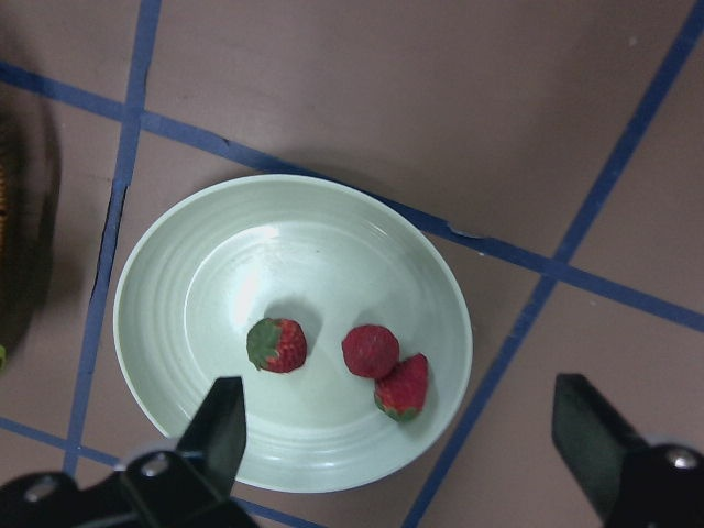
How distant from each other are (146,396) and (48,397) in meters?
0.09

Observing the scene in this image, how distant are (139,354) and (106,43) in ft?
0.54

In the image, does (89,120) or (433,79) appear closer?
(433,79)

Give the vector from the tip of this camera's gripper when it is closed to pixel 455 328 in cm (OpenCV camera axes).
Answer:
(3.9, -0.3, 11.7)

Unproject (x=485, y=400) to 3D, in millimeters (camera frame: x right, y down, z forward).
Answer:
(75, 83, 309)

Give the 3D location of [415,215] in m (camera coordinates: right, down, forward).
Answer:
(0.028, -0.025, 0.270)

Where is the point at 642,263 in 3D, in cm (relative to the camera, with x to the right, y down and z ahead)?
(14.7, 0.0, 26.8)

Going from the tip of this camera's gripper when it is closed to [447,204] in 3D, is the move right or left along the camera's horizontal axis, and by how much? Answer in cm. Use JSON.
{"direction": "right", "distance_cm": 3.3}

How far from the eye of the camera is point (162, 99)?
0.849 ft

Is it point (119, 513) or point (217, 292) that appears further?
point (217, 292)

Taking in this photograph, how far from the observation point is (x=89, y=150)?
0.892 feet

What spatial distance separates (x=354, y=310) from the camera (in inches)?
11.36

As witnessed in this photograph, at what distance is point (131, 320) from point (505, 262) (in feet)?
0.68

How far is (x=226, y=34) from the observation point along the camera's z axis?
0.804ft

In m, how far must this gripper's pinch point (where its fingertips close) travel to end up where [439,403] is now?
0.14

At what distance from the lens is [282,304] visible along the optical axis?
0.29 m

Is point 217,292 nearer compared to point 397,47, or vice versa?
point 397,47

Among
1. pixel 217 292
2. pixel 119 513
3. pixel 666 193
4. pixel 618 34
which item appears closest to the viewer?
pixel 119 513

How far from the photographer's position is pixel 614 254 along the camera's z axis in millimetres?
268

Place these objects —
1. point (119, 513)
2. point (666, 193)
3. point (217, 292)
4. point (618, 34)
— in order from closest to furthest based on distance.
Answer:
point (119, 513) → point (618, 34) → point (666, 193) → point (217, 292)

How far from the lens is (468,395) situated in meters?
0.31

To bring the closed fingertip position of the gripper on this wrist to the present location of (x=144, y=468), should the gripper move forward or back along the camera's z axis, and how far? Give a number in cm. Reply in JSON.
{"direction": "back", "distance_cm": 6.2}

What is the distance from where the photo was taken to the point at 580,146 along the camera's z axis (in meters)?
0.25

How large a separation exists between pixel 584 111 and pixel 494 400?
170mm

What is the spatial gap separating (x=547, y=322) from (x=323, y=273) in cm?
12.7

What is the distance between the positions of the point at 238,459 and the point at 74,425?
26.7 centimetres

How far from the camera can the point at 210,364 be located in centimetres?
30.8
